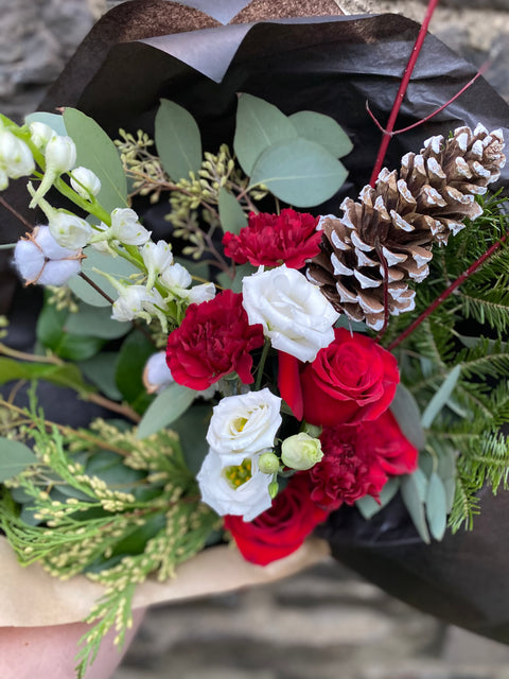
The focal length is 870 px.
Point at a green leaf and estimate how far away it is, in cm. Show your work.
Location: (98, 157)
Endpoints: (72, 108), (124, 207)
Apparent size = sqrt((124 - 72)^2 + (207 - 108)^2) = 112 px
Physical size ≈ 6.6 cm
Distance from the camera = focal length * physical size / apparent size = 870 * 6.6 / 112 = 51.3 cm
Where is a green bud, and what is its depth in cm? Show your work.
Location: (301, 451)
Endpoints: (281, 452), (321, 451)
Apparent size = sqrt((321 - 281)^2 + (452 - 451)^2) = 40 px
Physical size ≈ 2.2 cm
Distance from the camera = focal length * physical size / apparent size = 870 * 2.2 / 40 = 47.9 cm
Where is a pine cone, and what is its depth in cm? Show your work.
Location: (403, 224)
Endpoints: (331, 302), (496, 131)
Apparent size = sqrt((496 - 331)^2 + (302 - 131)^2) = 238 px
Physical size ≈ 13.9 cm
Distance from the camera = focal length * physical size / apparent size = 870 * 13.9 / 238 = 50.8 cm
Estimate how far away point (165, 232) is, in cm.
67.9
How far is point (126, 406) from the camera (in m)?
0.748
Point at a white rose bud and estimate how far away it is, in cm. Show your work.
Location: (290, 311)
Endpoints: (251, 275), (327, 346)
Apparent size = sqrt((327 - 251)^2 + (346 - 275)^2) = 104 px
Physical size ≈ 5.6 cm
Distance from the camera = focal length * physical size / apparent size = 870 * 5.6 / 104 = 46.8 cm
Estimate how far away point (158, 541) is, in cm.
65.9
